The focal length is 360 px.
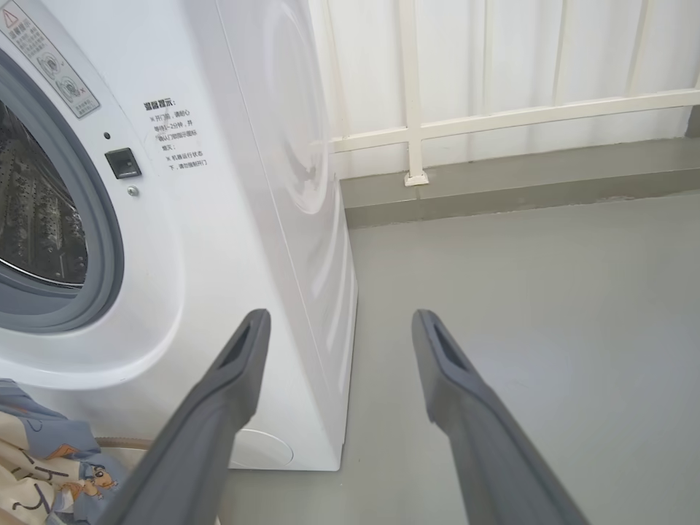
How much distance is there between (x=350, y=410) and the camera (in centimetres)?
58.4

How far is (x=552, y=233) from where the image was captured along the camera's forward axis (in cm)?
87.7

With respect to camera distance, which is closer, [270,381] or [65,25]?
[65,25]

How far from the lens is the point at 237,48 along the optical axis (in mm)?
258

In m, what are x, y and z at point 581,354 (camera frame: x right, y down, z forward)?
(0.376, 0.149, 0.592)

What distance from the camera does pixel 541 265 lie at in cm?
78.9

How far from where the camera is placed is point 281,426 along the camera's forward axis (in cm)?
42.9

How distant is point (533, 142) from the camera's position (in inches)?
43.97

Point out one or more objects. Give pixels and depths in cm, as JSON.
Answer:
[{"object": "white railed wall", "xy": [520, 59], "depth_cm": 93.8}]

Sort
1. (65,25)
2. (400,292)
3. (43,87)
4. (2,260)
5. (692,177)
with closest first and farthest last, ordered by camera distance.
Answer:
(65,25) < (43,87) < (2,260) < (400,292) < (692,177)

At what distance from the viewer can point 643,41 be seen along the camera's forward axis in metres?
0.892

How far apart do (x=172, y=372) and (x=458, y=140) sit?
1039 millimetres

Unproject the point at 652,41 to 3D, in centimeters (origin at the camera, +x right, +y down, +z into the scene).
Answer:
(77.0, -56.4, 90.3)

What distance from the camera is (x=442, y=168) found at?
3.845ft

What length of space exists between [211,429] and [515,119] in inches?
44.63

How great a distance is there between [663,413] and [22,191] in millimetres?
991

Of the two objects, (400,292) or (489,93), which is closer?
(400,292)

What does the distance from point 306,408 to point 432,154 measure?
0.957 metres
